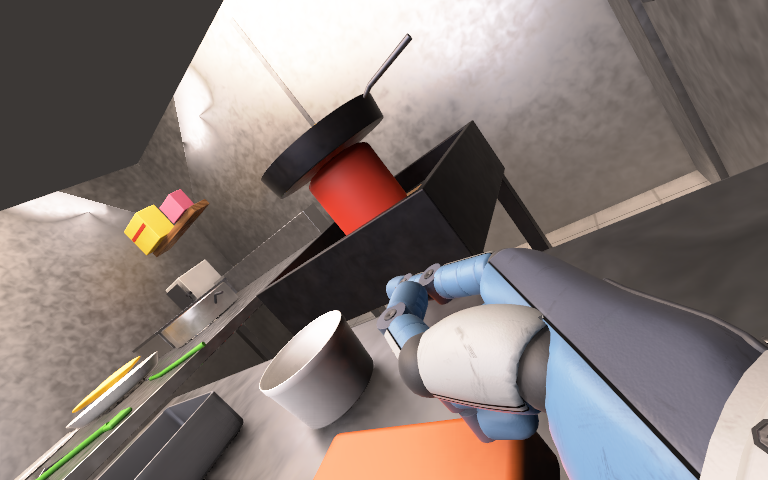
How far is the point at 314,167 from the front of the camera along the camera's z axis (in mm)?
1060

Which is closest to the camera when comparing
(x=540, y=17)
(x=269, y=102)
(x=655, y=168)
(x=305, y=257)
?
(x=305, y=257)

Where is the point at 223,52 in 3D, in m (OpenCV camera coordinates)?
(-1.137, -1.329, 2.427)

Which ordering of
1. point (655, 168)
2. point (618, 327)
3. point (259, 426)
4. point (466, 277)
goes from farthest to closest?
1. point (655, 168)
2. point (259, 426)
3. point (466, 277)
4. point (618, 327)

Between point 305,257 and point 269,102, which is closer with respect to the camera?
point 305,257

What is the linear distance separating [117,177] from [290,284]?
3.09 metres

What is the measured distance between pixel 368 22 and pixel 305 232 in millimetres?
1294

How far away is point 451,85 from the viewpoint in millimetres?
1989

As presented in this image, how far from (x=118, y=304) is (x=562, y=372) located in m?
3.57

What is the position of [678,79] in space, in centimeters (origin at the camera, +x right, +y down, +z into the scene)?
(100.2, -54.6, 116.5)

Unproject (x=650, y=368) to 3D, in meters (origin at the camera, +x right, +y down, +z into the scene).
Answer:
(0.042, 0.020, 0.054)

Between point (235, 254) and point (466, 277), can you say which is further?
point (235, 254)

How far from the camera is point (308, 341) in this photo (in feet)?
1.28

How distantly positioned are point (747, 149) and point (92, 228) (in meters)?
3.98

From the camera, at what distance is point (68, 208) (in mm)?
2839

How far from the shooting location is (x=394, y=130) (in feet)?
7.38

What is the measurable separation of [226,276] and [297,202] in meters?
0.82

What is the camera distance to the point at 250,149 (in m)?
2.78

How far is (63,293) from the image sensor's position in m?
2.60

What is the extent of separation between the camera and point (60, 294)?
258.3 cm

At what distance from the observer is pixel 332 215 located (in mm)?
1243

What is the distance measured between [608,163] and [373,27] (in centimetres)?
153.7
